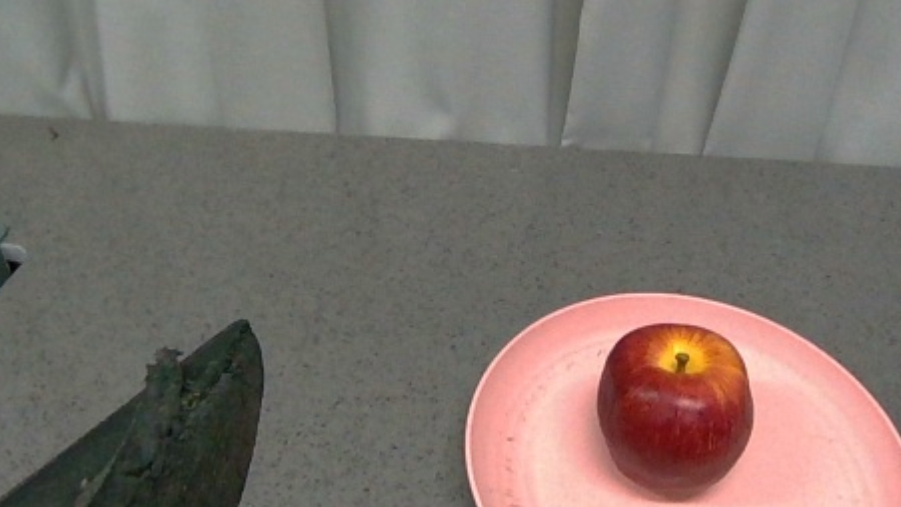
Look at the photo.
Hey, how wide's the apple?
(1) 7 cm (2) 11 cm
1
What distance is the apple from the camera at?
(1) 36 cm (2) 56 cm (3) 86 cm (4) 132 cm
1
